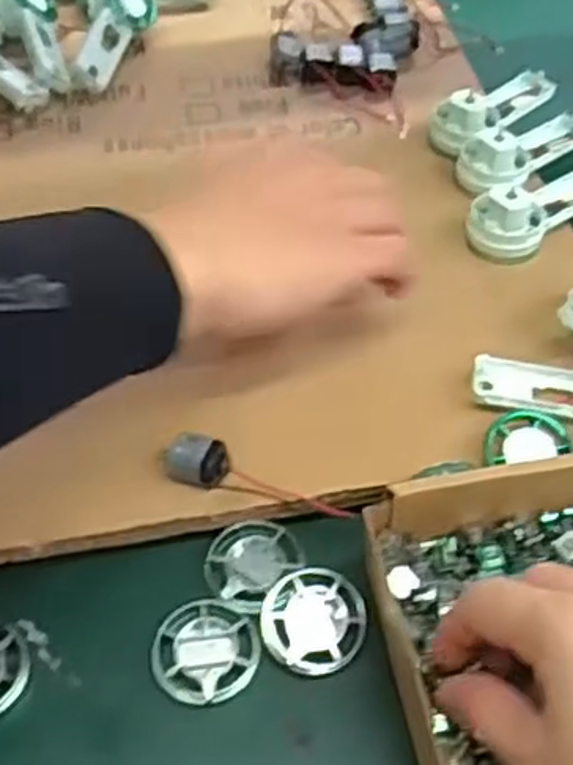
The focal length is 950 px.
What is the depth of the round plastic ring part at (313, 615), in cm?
37.1
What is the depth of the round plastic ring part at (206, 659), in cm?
36.8
